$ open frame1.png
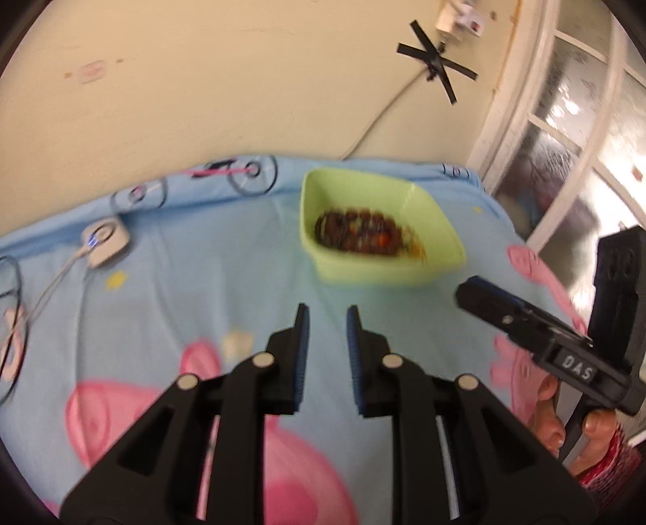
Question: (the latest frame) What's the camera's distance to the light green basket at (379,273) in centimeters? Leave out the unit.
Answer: 23.3

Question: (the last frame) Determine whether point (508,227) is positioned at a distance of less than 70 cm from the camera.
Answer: Yes.

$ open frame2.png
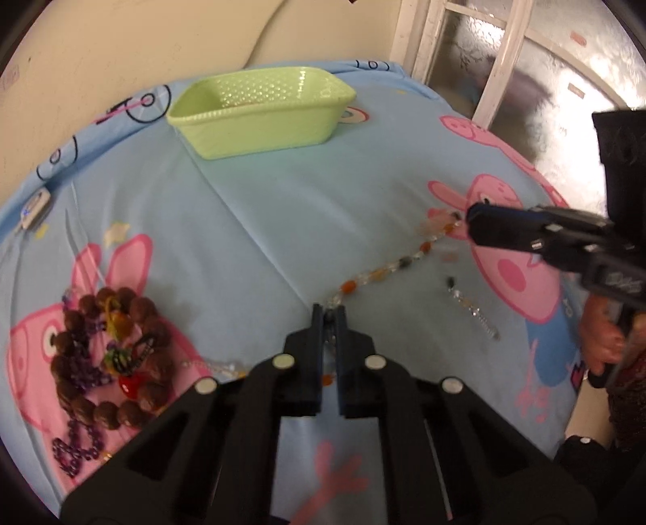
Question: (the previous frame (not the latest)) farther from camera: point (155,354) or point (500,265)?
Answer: point (500,265)

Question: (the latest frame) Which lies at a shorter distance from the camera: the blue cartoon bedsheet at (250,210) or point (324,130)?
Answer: blue cartoon bedsheet at (250,210)

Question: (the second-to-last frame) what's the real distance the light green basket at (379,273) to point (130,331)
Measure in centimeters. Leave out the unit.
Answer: 24.4

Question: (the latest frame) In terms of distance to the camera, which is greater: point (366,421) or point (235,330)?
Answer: point (235,330)

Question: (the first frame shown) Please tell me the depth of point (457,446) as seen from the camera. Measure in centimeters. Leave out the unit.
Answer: 4.5

